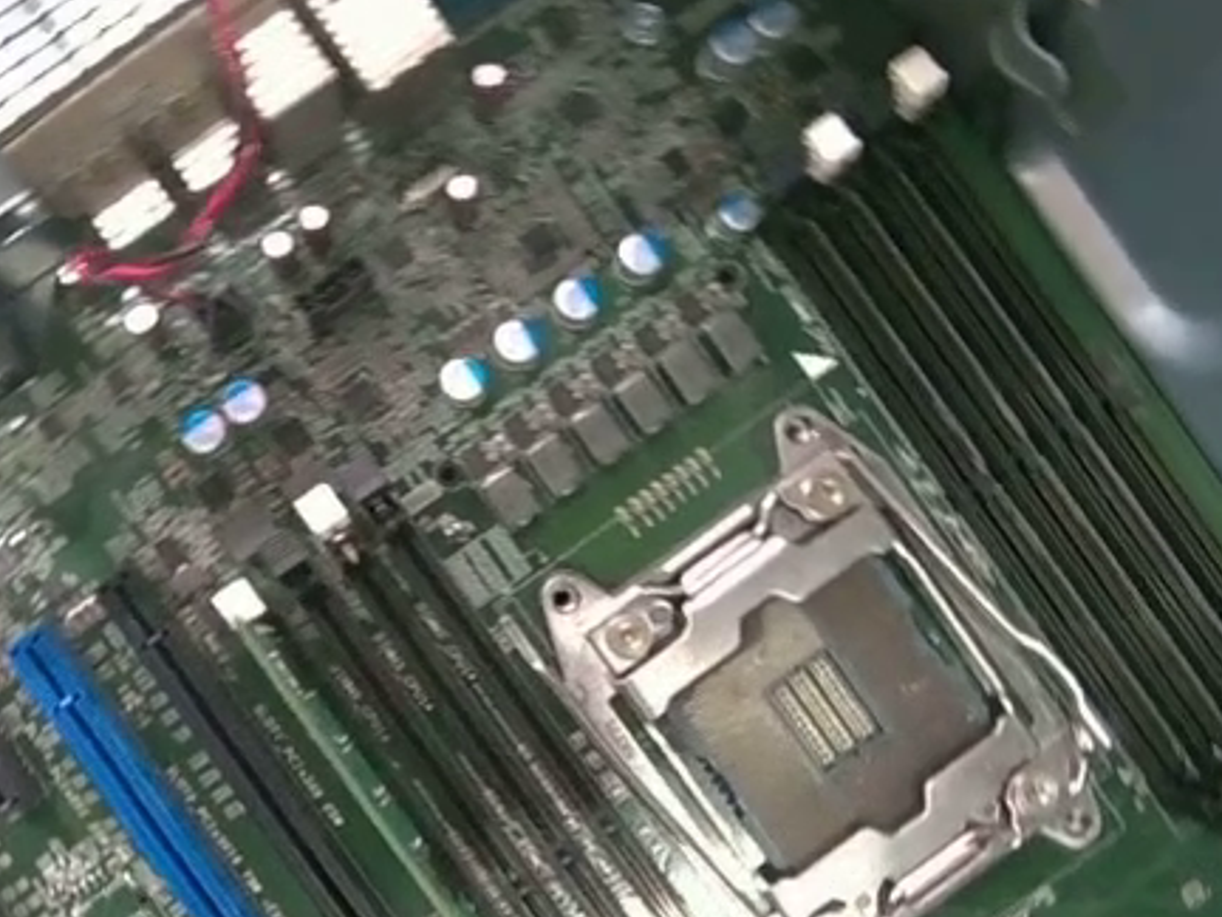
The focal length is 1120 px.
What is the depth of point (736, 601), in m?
0.211
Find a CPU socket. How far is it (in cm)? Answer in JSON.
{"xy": [841, 731], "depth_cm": 21.8}
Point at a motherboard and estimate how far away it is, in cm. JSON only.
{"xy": [629, 547], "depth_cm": 21.9}
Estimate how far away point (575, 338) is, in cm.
21.9
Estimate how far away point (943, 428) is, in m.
0.215
